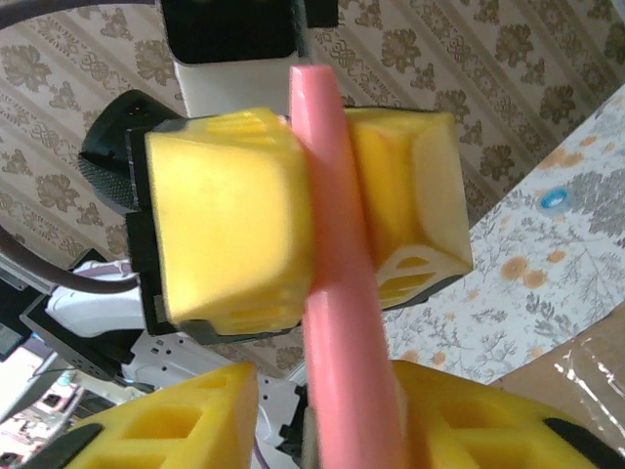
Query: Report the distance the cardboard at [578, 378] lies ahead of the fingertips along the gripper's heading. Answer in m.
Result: 0.089 m.
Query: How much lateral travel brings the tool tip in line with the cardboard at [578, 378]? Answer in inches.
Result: 5.9 in to the right.
